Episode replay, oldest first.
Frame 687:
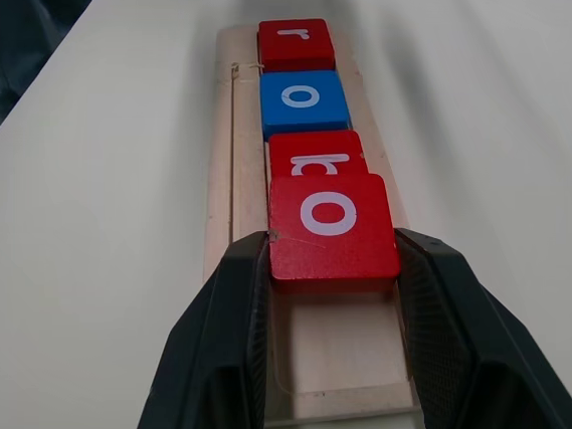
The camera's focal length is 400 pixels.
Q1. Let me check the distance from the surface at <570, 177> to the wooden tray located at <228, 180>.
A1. Estimated: 12.4 cm.

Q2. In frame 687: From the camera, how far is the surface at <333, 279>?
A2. Estimated at 8.7 cm.

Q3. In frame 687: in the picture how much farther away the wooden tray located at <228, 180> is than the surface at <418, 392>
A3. 4.5 cm more distance.

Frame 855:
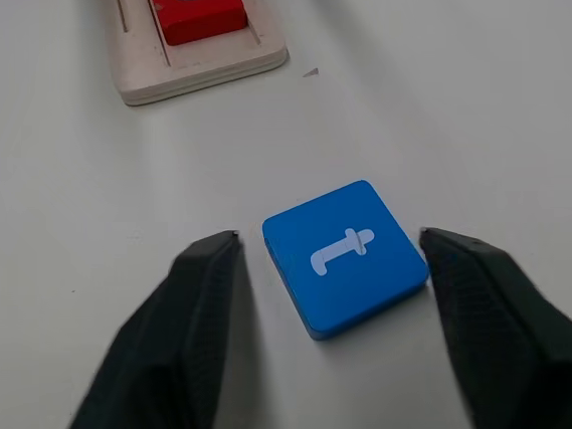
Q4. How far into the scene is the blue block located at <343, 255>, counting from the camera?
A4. It's 9.9 cm away.

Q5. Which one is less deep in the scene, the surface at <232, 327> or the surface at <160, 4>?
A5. The surface at <232, 327>, by the look of it.

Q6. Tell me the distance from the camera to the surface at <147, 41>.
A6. It's roughly 15.4 cm from the lens.

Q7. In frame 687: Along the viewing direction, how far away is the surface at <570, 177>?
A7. About 14.2 cm from the camera.

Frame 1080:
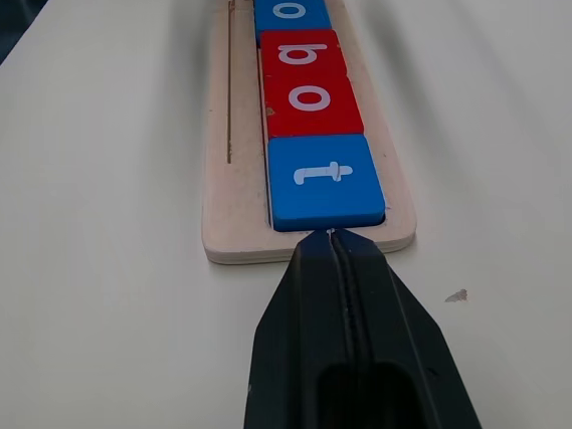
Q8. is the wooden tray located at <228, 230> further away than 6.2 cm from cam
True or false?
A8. true

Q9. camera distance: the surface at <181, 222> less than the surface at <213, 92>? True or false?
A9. true

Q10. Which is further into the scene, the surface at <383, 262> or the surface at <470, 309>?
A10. the surface at <470, 309>

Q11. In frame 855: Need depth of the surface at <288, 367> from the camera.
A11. It's roughly 9.8 cm from the lens.

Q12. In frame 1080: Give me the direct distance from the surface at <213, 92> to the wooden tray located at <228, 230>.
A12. Approximately 6.6 cm.

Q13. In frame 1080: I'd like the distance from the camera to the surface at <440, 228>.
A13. The depth is 12.4 cm.

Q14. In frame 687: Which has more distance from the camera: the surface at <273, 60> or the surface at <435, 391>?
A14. The surface at <273, 60> is the farther one.

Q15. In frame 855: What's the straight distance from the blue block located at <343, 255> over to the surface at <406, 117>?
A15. They're about 6.6 cm apart.

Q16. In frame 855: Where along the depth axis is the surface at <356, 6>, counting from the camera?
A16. About 17.0 cm.

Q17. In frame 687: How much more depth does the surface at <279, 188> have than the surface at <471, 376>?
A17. Estimated 4.3 cm.

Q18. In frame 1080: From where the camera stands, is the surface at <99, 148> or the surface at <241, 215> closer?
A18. Closer: the surface at <241, 215>

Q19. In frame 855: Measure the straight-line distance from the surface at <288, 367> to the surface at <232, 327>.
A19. Approximately 1.7 cm.

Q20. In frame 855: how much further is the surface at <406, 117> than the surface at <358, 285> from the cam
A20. I'd say 4.3 cm.

